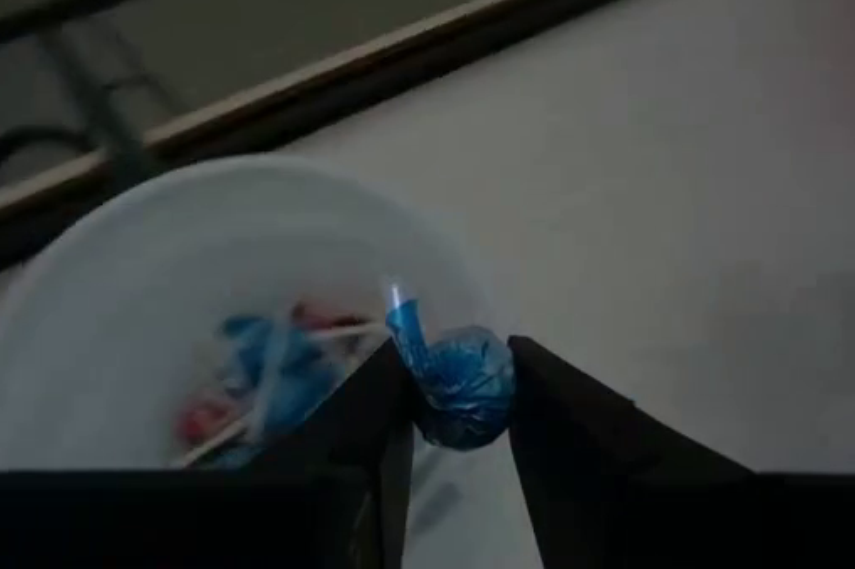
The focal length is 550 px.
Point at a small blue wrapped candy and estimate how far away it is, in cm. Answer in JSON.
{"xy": [460, 391], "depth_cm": 8.5}
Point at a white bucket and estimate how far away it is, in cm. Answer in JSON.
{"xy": [127, 334], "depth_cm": 18.2}
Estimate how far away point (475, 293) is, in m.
0.17
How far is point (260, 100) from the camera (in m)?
0.28
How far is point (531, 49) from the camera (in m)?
0.34
